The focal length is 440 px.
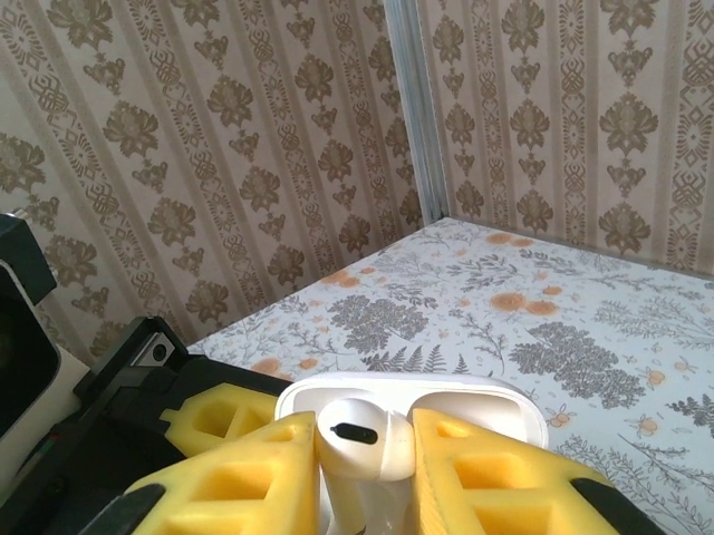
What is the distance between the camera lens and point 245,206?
2.254 feet

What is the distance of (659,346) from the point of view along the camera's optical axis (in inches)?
16.04

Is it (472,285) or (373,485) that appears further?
(472,285)

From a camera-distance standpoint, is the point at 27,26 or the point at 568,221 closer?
the point at 27,26

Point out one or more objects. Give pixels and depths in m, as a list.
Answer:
- white earbud (359, 437): 0.081 m

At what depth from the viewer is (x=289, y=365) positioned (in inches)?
20.45

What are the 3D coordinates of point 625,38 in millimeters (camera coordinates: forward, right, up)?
(485, 299, 258)

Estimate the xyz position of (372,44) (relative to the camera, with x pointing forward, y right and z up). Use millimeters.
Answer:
(730, 20, 376)

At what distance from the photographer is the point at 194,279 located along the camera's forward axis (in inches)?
26.48

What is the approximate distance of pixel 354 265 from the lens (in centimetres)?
72.4

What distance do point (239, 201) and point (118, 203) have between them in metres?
0.167

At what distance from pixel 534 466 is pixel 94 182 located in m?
0.646

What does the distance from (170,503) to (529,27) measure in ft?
2.208

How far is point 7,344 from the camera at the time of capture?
3.60 inches

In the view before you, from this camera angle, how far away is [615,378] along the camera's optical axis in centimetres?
38.6

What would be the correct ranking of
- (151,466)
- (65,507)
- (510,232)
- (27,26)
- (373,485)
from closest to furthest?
(373,485) < (65,507) < (151,466) < (27,26) < (510,232)

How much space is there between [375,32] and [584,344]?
0.590 m

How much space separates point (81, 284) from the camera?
592mm
